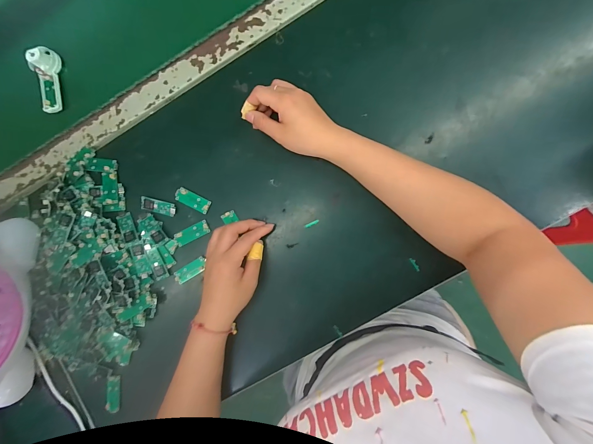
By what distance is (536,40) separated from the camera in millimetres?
353

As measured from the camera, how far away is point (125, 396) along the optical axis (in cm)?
40.5

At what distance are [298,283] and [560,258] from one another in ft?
0.897

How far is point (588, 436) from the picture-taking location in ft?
0.514

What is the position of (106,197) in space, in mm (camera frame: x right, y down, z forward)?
(-264, -35, 399)

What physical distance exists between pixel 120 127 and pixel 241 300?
0.302 m

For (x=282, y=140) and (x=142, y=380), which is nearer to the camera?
(x=282, y=140)

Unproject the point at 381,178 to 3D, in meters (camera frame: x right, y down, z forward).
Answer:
(0.101, -0.052, 0.342)

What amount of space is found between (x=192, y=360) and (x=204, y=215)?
182 millimetres

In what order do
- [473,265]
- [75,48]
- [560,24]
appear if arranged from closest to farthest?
1. [473,265]
2. [560,24]
3. [75,48]

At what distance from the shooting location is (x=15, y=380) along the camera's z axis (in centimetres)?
37.9

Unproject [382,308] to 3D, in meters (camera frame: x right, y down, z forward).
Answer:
(0.113, 0.113, 0.375)

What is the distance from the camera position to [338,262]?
1.265ft

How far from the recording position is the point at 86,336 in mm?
393

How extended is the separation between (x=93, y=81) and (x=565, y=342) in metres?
0.662

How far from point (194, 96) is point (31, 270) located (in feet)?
1.094

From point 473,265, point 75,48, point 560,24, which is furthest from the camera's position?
point 75,48

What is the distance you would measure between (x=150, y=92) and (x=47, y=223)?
0.229 metres

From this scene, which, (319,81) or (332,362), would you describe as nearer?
(319,81)

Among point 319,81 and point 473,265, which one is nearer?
point 473,265

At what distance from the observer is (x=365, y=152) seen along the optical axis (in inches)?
13.20

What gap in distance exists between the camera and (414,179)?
331 millimetres

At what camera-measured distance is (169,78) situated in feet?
1.332
